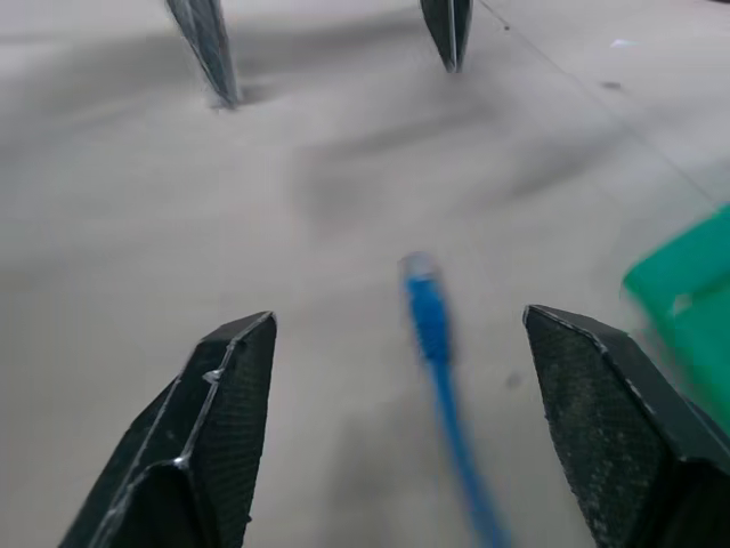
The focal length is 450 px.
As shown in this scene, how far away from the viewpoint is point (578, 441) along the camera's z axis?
0.077 m

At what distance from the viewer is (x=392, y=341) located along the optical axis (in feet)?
0.444

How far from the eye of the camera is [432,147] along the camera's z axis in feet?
0.638

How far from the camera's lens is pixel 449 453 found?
113 millimetres

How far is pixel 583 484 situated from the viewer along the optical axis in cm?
7.5

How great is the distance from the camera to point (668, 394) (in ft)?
0.205

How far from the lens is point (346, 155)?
19.4cm

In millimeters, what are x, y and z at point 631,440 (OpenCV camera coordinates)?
(39, 24, 63)

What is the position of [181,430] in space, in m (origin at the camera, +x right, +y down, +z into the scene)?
(-0.024, 0.022, 0.061)

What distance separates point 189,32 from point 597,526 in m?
0.165

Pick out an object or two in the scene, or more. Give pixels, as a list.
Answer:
- cable (431,332)

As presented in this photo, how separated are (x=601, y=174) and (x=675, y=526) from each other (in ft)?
0.513

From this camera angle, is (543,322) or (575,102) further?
(575,102)

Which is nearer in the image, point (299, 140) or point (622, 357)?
point (622, 357)

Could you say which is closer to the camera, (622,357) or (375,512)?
(622,357)

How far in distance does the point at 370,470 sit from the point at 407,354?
1.37 inches

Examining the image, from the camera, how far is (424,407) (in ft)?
0.400

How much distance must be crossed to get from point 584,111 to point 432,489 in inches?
7.31
